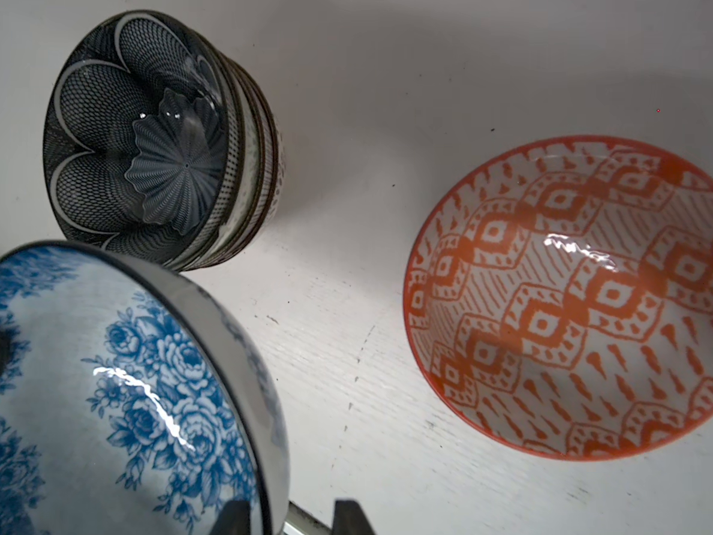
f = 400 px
> Which of the surface at (349, 260) or the surface at (84, 389) is the shorter distance from the camera? Use a full sentence.
Measured from the camera, the closer of the surface at (349, 260) and the surface at (84, 389) is the surface at (84, 389).
> So how far away from us is the surface at (408, 156) in this picture? Give it in cm. Use a full sentence.
The surface at (408, 156) sits 25.2 centimetres from the camera.
> Find which of the surface at (123, 315) and the surface at (647, 268) lies farther from the camera. Use a full sentence.
Of the surface at (123, 315) and the surface at (647, 268), the more remote from the camera is the surface at (647, 268).
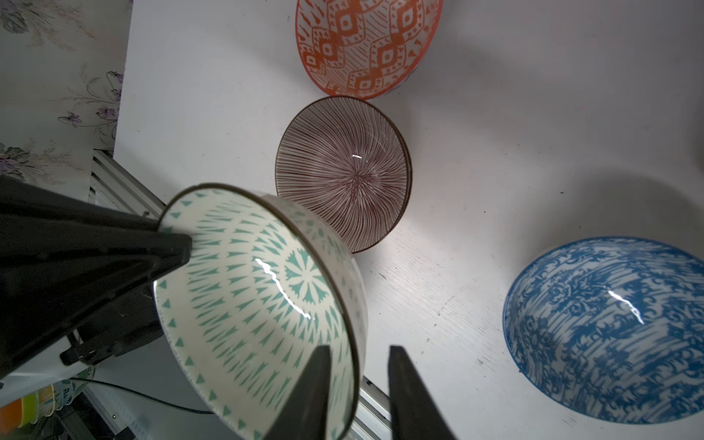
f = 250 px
> Which of the surface at (163, 77) or the surface at (645, 311) is the shorter distance from the camera? Use a full sentence.
Measured from the camera, the closer of the surface at (163, 77) and the surface at (645, 311) is the surface at (645, 311).
> So how far away from us is the surface at (357, 160) in this picture? Give it in cm. Use a full sentence.
The surface at (357, 160) sits 23.1 centimetres from the camera.
> Find which of the surface at (421, 137) and the surface at (173, 206) lies farther from the camera. Use a full sentence.
Of the surface at (421, 137) and the surface at (173, 206), the more remote from the camera is the surface at (421, 137).
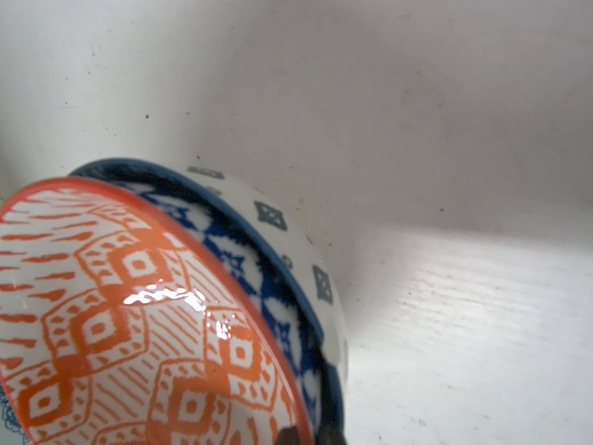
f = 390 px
> Which of the surface at (212, 93) or the surface at (417, 166) is the shorter distance from the camera? Use a full sentence.
Measured from the camera, the closer of the surface at (212, 93) and the surface at (417, 166) is the surface at (417, 166).
> So how far away from us is the surface at (586, 442) in this picture? Give it in cm. Use a full sentence.
The surface at (586, 442) sits 12.9 centimetres from the camera.
> Find which of the surface at (409, 24) and the surface at (21, 403) lies farther from the camera. Use a full sentence.
Of the surface at (409, 24) and the surface at (21, 403), the more remote from the camera is the surface at (21, 403).
